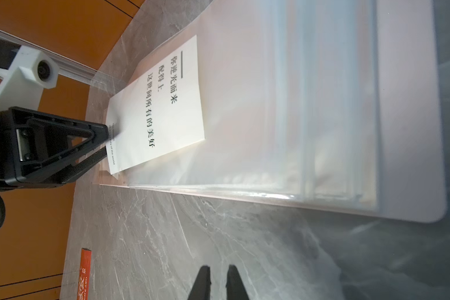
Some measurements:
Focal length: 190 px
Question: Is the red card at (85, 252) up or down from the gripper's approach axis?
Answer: In the tool frame, pointing straight at the red card at (85, 252) requires the gripper to move down.

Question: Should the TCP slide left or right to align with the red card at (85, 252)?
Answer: In this image, the red card at (85, 252) sits on the gripper's left.

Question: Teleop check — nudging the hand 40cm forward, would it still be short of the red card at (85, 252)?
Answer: no

